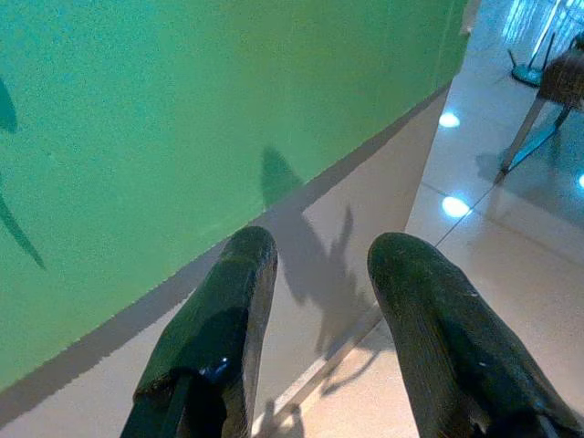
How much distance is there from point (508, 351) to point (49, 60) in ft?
0.650

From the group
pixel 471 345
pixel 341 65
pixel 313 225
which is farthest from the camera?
pixel 313 225

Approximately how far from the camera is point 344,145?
38.2 cm

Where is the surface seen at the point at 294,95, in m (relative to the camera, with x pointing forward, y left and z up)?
(0.287, -0.001, 0.102)

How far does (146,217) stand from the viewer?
0.241 m

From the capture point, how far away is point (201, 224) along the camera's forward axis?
0.929 ft

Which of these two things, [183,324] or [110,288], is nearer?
[183,324]

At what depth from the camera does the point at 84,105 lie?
0.591 feet

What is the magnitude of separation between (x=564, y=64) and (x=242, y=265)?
120.0 centimetres

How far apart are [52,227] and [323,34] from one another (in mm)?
224

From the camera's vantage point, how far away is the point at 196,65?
21.4 cm

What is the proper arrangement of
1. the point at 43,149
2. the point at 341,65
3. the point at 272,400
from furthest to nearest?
1. the point at 272,400
2. the point at 341,65
3. the point at 43,149

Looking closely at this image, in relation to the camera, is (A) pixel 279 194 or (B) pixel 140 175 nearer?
(B) pixel 140 175

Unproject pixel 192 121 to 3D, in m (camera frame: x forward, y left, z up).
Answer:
(0.230, 0.063, 0.066)

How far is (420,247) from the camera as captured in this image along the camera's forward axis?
8.9 centimetres

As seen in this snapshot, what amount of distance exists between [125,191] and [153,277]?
8.0 cm

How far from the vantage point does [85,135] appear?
188mm

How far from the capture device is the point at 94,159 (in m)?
0.197

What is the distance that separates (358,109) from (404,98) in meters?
0.095

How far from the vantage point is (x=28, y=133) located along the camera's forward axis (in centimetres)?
16.9

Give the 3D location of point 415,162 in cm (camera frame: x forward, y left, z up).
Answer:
(59.9, -19.9, 10.4)

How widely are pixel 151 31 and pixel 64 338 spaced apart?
0.196 m
